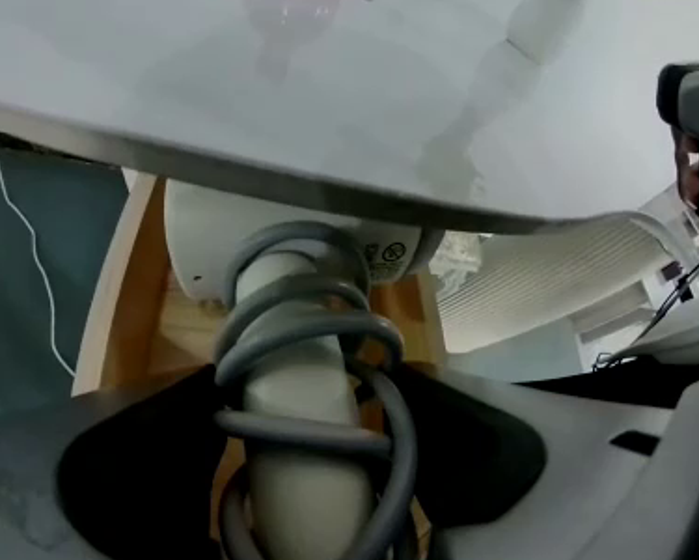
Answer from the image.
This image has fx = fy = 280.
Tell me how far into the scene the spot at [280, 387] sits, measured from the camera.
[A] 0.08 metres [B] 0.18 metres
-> A
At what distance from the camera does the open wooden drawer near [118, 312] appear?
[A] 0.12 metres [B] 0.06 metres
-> A
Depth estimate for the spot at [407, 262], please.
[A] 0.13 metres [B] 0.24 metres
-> A
